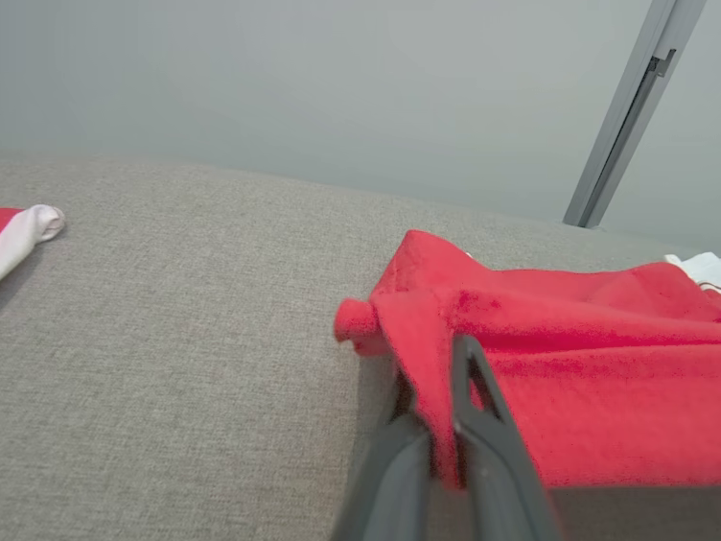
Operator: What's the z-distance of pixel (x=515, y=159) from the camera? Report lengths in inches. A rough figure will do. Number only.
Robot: 26
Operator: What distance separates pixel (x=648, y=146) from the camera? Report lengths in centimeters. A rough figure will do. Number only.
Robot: 63
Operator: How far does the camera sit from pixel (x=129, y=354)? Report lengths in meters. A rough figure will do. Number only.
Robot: 0.22
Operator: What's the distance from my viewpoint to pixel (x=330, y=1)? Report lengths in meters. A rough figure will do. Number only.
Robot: 0.58
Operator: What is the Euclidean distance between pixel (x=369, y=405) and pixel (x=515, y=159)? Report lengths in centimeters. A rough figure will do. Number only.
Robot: 55
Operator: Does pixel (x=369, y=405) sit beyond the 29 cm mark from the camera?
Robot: no
